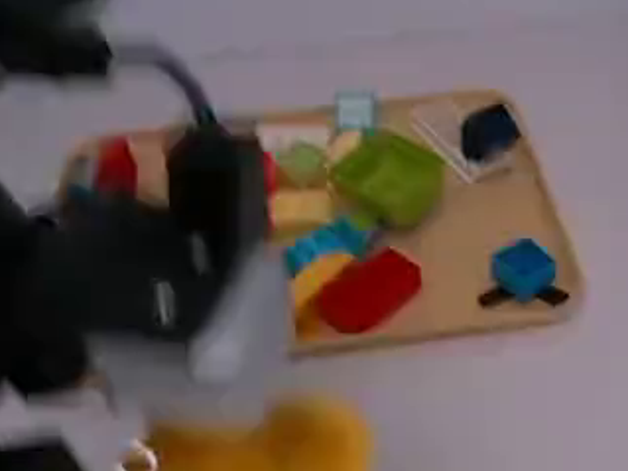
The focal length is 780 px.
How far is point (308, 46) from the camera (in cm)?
76.7
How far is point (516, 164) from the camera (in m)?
0.616
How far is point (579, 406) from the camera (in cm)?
46.3
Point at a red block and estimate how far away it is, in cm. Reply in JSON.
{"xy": [371, 288], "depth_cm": 50.5}
